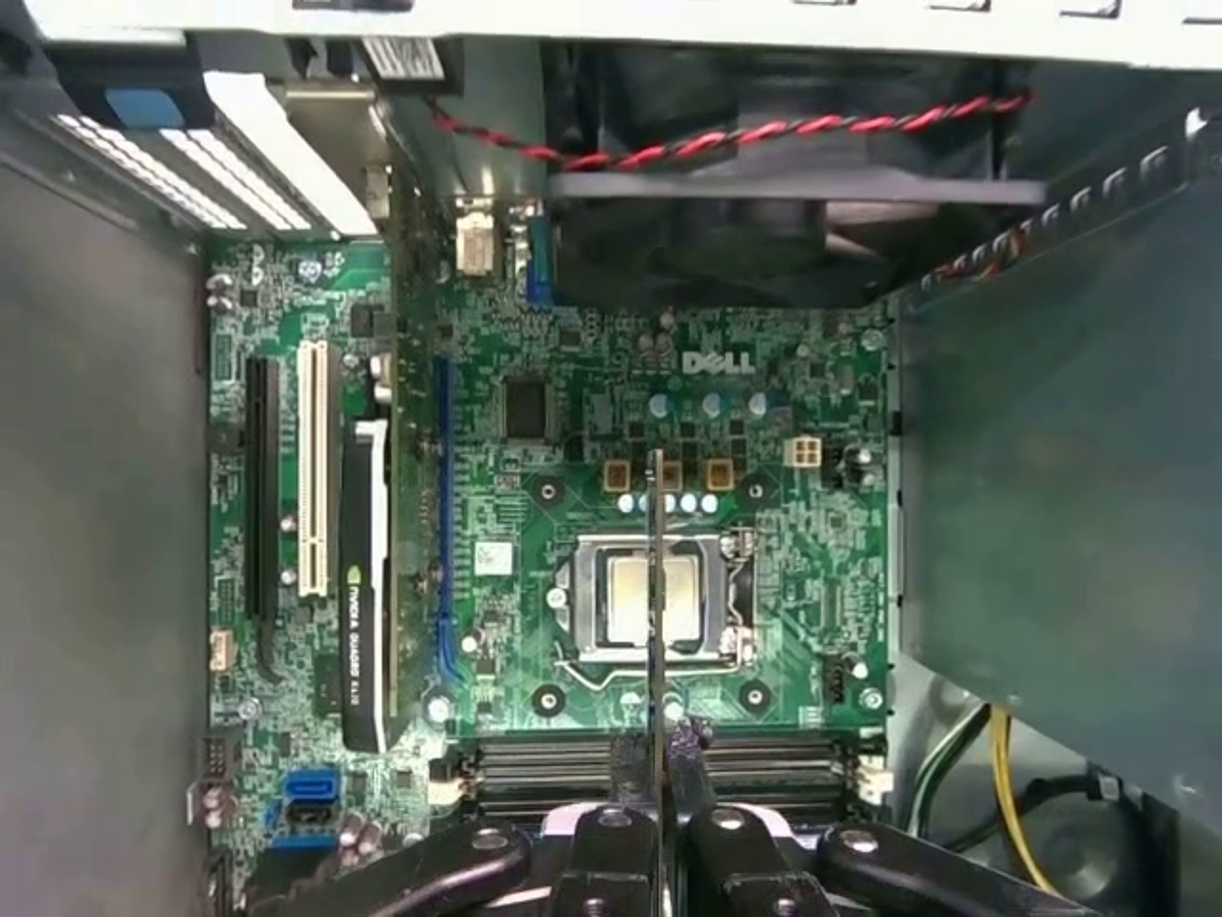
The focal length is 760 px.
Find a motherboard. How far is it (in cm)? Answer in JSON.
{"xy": [434, 434], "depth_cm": 24.5}
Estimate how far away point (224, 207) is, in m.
0.232
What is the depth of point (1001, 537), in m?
0.220
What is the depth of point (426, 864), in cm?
9.4
